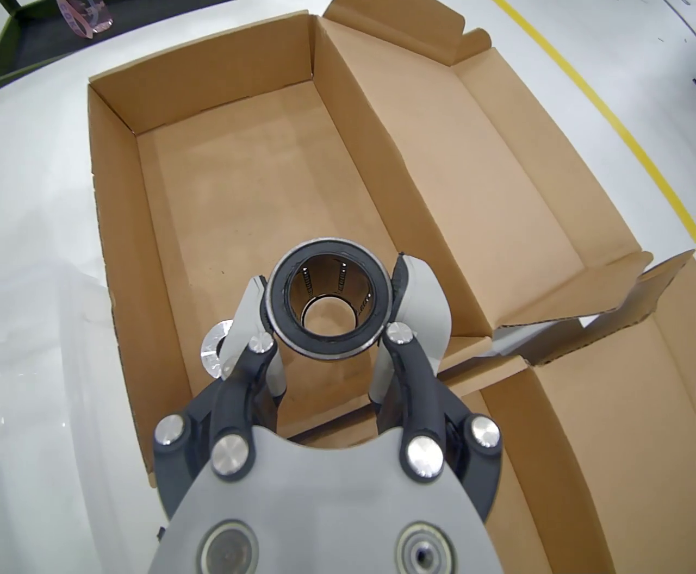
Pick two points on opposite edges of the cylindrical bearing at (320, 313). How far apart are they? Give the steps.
Physical size ≈ 5.2 cm
Edges: (298, 353), (359, 245)
Size in the image = √((359 - 298)² + (353 - 245)²) = 124 px
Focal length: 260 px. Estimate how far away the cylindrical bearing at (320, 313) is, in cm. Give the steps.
Depth = focal length × physical size / size in the image = 260 × 5.2 / 124 = 10.9 cm
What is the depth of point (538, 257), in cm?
21.1
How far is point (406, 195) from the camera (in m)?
0.19
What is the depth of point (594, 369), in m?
0.16
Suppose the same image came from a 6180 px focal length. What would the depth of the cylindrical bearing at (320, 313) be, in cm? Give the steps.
Depth = focal length × physical size / size in the image = 6180 × 5.2 / 124 = 259.2 cm
